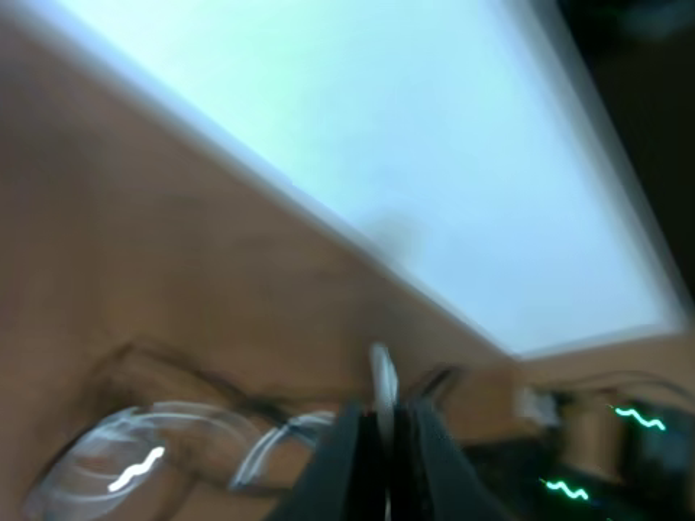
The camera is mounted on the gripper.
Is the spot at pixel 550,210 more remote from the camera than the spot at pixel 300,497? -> Yes
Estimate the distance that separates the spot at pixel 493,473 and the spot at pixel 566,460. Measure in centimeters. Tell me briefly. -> approx 6.5 cm
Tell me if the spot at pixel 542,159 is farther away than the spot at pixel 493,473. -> Yes
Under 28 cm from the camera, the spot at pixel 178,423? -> No
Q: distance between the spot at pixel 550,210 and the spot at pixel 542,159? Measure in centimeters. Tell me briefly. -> 10.9 cm
